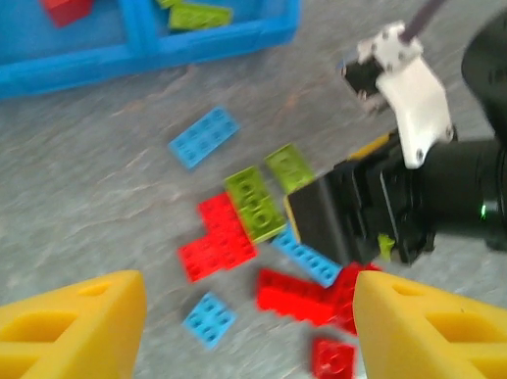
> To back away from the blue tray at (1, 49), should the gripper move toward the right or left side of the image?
right
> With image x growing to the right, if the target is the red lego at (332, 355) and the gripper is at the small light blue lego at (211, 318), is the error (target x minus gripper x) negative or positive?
positive
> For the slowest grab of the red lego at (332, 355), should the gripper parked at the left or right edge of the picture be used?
left
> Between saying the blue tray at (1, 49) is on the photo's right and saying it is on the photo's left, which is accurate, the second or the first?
the second
